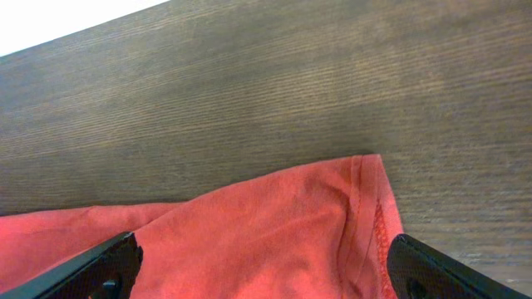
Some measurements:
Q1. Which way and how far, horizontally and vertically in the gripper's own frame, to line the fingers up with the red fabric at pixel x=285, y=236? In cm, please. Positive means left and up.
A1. [-1.2, -3.9]

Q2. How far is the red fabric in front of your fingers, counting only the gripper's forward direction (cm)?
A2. 4.8

